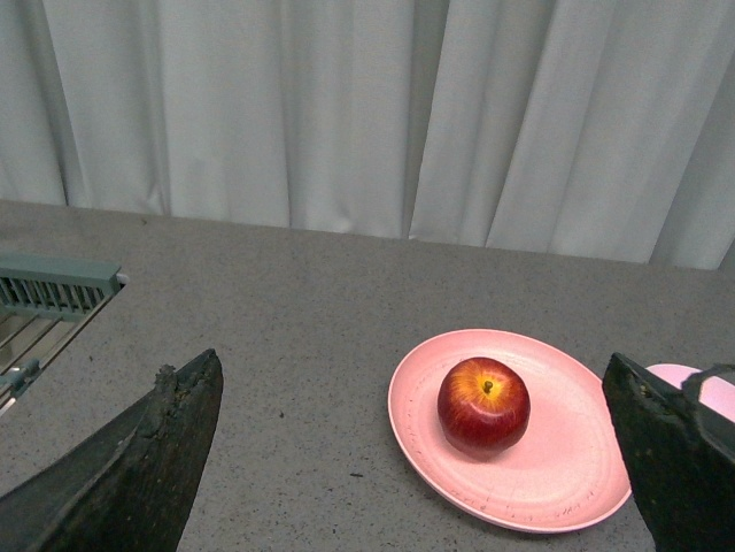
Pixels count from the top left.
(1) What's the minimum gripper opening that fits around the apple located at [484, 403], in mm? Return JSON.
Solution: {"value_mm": 77}
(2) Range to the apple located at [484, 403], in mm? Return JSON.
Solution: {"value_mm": 379}
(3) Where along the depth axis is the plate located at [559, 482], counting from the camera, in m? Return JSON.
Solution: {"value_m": 0.39}
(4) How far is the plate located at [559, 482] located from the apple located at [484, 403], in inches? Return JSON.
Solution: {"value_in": 4}
